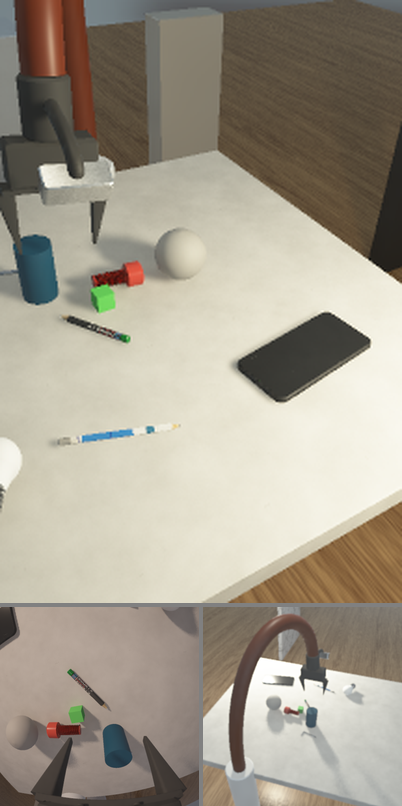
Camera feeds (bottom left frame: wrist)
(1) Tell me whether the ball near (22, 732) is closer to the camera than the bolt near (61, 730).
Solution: yes
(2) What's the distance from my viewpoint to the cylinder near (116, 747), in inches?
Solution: 7.3 inches
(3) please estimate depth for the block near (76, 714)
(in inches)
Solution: 8.3 inches
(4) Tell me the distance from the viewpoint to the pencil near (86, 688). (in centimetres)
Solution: 20.8 centimetres
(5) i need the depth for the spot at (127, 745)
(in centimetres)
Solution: 19.7 centimetres
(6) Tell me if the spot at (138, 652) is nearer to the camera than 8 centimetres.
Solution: no
